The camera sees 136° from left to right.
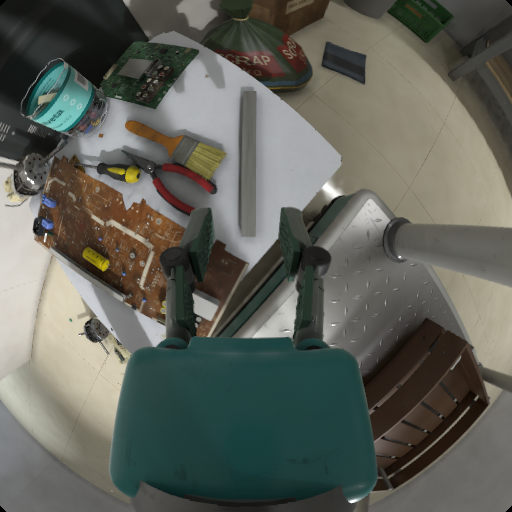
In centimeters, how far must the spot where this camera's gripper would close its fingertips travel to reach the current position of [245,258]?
14.3

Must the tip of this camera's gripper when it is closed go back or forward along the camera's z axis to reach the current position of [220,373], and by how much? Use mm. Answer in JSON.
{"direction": "back", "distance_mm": 86}

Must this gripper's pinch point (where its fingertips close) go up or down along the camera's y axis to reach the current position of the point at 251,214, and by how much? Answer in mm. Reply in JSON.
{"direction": "up", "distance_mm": 37}

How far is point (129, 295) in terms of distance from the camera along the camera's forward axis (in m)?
0.267

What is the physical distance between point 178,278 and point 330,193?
0.518 meters

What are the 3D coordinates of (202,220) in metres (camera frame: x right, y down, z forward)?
(-0.032, -0.021, 0.124)

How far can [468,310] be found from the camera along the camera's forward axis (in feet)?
1.950

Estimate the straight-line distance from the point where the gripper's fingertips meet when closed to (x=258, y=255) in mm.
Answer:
142

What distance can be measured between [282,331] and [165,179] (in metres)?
0.278

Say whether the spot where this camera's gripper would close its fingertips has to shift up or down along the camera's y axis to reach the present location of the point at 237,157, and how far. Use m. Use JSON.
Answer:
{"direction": "up", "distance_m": 0.114}

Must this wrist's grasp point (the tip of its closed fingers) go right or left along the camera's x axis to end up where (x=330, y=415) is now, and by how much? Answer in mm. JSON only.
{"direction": "right", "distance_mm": 24}

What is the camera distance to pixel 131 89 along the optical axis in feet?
0.764

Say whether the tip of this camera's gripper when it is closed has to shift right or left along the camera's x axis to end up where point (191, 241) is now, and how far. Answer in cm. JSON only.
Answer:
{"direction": "left", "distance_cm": 2.8}

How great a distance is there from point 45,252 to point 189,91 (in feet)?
2.288

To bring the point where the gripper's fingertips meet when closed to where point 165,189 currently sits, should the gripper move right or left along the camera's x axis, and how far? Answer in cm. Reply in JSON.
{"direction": "left", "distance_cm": 11.1}

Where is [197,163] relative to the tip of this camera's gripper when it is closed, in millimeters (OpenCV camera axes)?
(-68, -103, 114)

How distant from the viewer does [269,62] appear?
353 mm

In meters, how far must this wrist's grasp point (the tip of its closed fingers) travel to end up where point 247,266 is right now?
0.142

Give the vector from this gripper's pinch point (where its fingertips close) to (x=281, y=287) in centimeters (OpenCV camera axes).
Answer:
(4.4, 6.0, 17.8)

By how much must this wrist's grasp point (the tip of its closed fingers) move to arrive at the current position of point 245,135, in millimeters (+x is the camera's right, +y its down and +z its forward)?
(-7, -140, 110)
